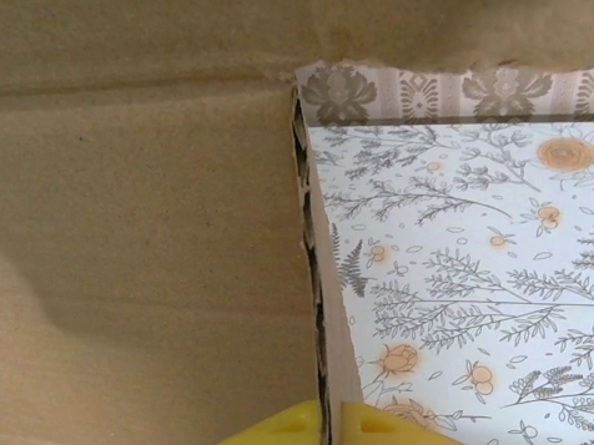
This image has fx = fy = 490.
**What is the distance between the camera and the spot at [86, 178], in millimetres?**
Around 88 mm

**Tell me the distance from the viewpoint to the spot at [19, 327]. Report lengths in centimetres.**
Around 13.1 cm

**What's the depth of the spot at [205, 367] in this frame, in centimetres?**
Around 11.9 cm

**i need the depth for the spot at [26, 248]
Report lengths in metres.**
Around 0.106 m

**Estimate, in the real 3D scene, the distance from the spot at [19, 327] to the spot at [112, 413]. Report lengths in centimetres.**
Around 4.3 cm

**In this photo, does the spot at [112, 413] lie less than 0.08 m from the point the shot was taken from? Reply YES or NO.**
NO

